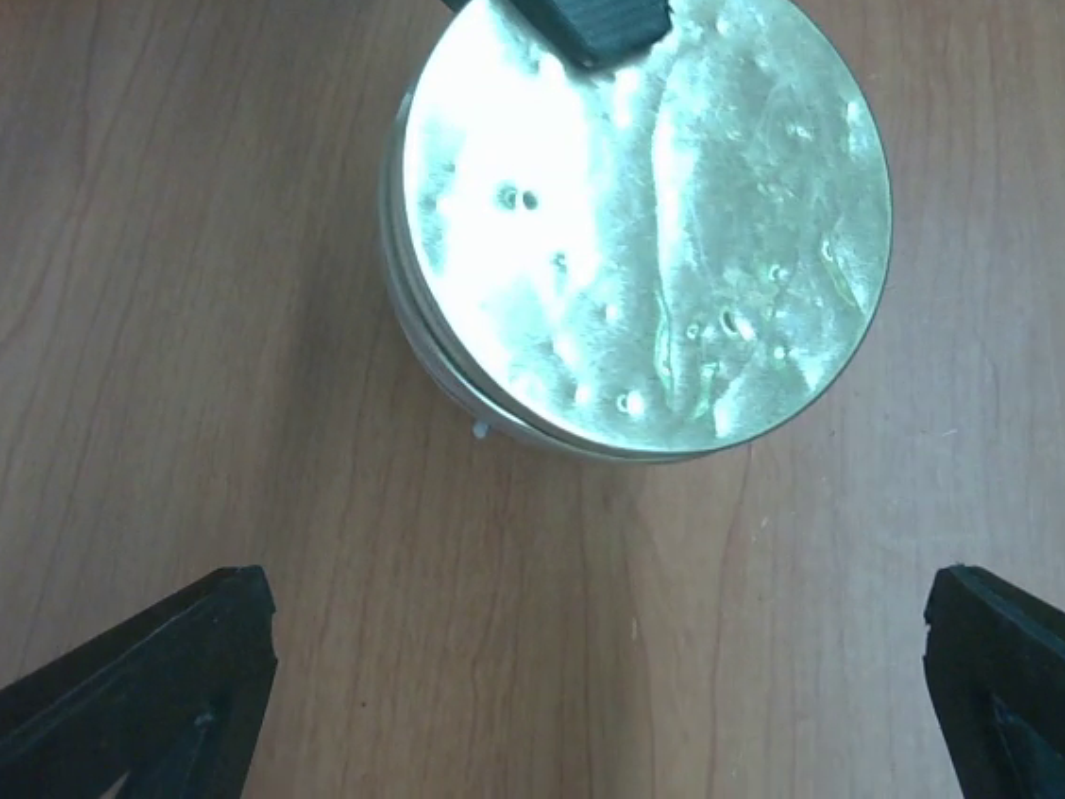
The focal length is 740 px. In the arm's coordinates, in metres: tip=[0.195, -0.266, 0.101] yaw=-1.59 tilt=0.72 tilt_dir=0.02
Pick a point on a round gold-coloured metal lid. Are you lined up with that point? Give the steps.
Round gold-coloured metal lid: at (646, 246)
Where the gripper would land if lowered straight down: (613, 591)
Offset right in the picture ≈ 0.007 m
Offset up in the picture ≈ 0.053 m
Picture right, in the arm's axes = (cos(yaw), sin(yaw)) = (cos(-1.59), sin(-1.59)) = (-0.019, -1.000)
Picture up, in the arm's axes = (-sin(yaw), cos(yaw)) = (1.000, -0.019)
Move = offset right · picture right + offset up · picture up = 0.007 · (-0.019, -1.000) + 0.053 · (1.000, -0.019) = (0.053, -0.008) m
New position = tip + move = (0.195, -0.266) + (0.053, -0.008) = (0.248, -0.274) m
Distance to move = √(0.053² + (-0.008)²) = 0.054 m
Lined up (within 0.02 m)? 0.054 ≥ 0.02, so no
